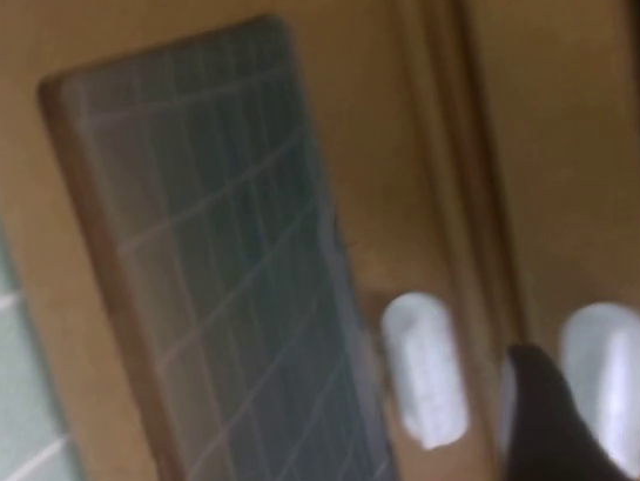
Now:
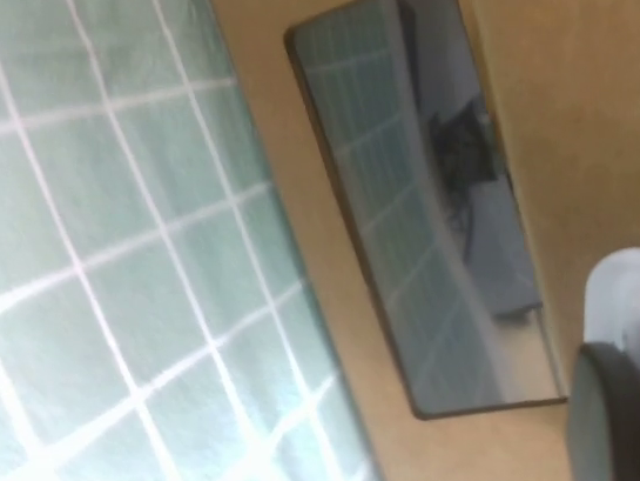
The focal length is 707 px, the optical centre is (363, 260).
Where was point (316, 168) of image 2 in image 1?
[90, 279]
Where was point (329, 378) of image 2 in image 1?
out of view
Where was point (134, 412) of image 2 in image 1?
out of view
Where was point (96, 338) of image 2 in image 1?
out of view
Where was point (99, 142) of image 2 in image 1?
out of view
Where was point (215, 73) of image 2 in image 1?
out of view
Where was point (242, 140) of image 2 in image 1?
out of view
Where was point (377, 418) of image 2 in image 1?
out of view
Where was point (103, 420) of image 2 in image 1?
out of view
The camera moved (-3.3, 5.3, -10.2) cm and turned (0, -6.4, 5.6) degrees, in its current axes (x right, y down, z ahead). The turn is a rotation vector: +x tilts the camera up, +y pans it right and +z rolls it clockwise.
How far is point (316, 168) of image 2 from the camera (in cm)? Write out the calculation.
In image 1: (90, 279)
Lens distortion: small
Without the rotation = (90, 279) rotated by (0, 6.4, -5.6) degrees = (180, 300)
Shift in x = 180 - 316 = -136 px
Pixels from centre = 180 - 363 = -183 px
Depth = (focal length * move right - pixels from centre * move ahead) / shift = (707 * (-3.3) - (-183) * (-10.2)) / (-136) = (-2333.1 - 1866.6) / (-136) = -4199.7 / (-136) = 30.9 cm
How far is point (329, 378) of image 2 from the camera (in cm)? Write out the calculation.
In image 1: out of view, so can't triangulate
Depth ~ 35.4 cm
